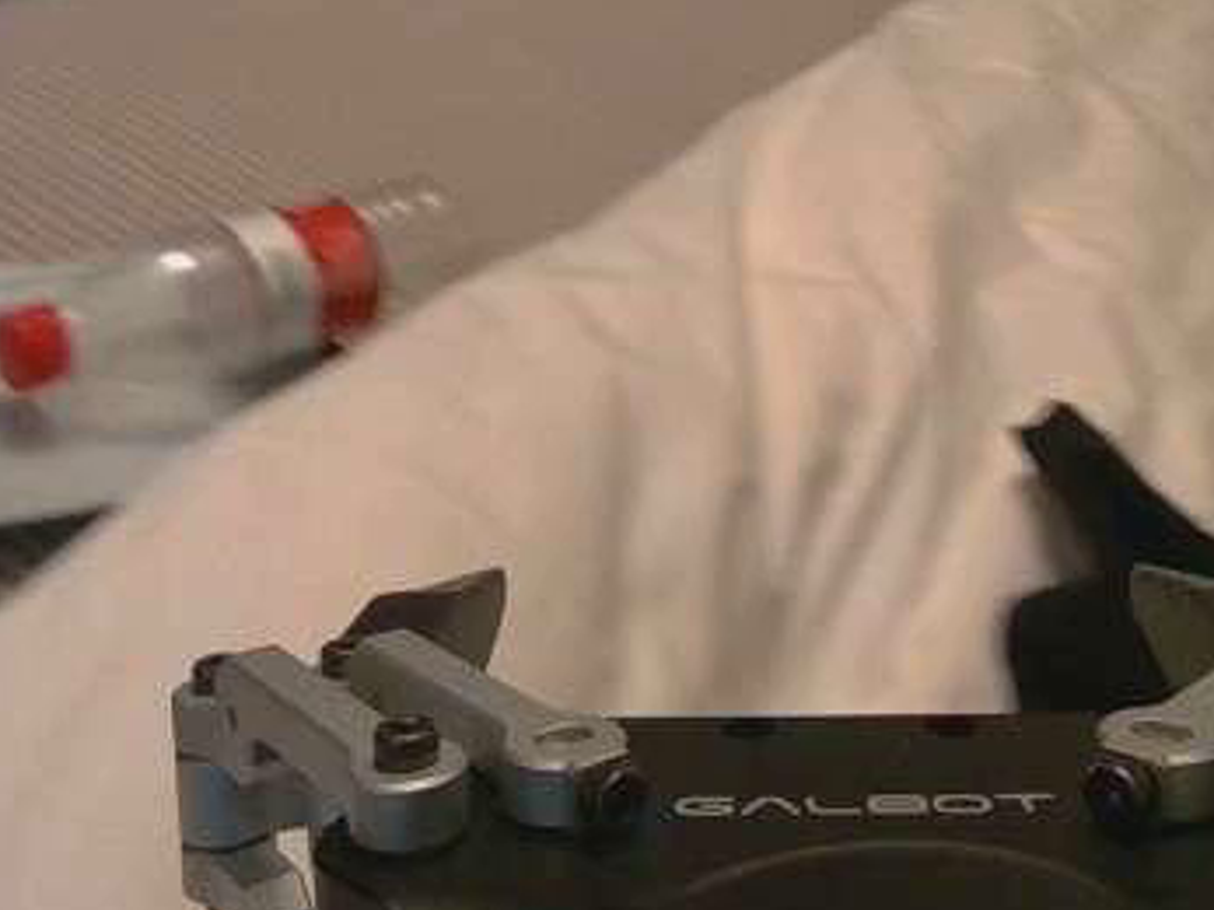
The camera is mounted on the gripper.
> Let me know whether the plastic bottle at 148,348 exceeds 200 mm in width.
no
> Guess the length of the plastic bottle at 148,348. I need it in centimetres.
Estimated 19.3 cm.
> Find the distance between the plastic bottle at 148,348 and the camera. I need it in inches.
I'd estimate 21.4 in.
